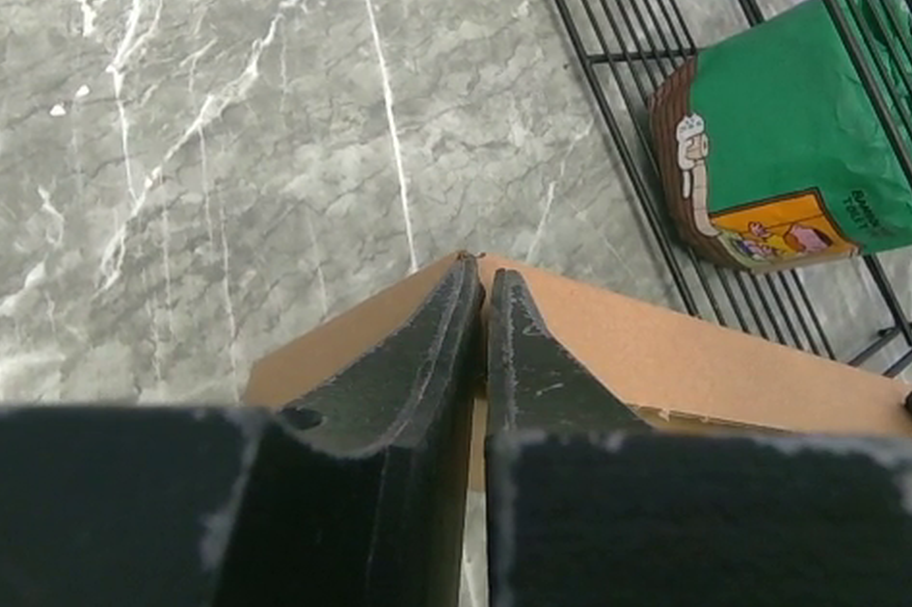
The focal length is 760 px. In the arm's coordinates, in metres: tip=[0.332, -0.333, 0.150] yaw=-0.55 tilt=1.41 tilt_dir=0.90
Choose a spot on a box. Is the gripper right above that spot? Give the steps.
Box: pixel (695, 374)
Where the gripper would land: (252, 405)
Offset right in the image ≈ 0.060 m
Offset up in the image ≈ -0.008 m, after correcting for the viewing angle (in raw pixels, the point is above the landing spot)
Image right, in the arm's axes = (cos(yaw), sin(yaw)) = (cos(-0.55), sin(-0.55)) = (0.853, -0.523)
Image up, in the arm's axes = (-sin(yaw), cos(yaw)) = (0.523, 0.853)
Move = offset right × image right + offset up × image up = 0.060 × (0.853, -0.523) + (-0.008) × (0.523, 0.853) = (0.047, -0.038) m
Goal = tip + move = (0.332, -0.333) + (0.047, -0.038) = (0.379, -0.371) m
Length of the move = √(0.047² + (-0.038)²) = 0.060 m
Lined up (within 0.02 m)? 0.060 ≥ 0.02, so no
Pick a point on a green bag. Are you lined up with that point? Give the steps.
Green bag: pixel (779, 170)
Where the gripper would land: (252, 405)
Offset right in the image ≈ 0.188 m
Offset up in the image ≈ 0.114 m
Image right, in the arm's axes = (cos(yaw), sin(yaw)) = (cos(-0.55), sin(-0.55)) = (0.853, -0.523)
Image up, in the arm's axes = (-sin(yaw), cos(yaw)) = (0.523, 0.853)
Move = offset right × image right + offset up × image up = 0.188 × (0.853, -0.523) + 0.114 × (0.523, 0.853) = (0.220, -0.001) m
Goal = tip + move = (0.332, -0.333) + (0.220, -0.001) = (0.552, -0.334) m
Length of the move = √(0.220² + (-0.001)²) = 0.220 m
Lined up (within 0.02 m)? 0.220 ≥ 0.02, so no
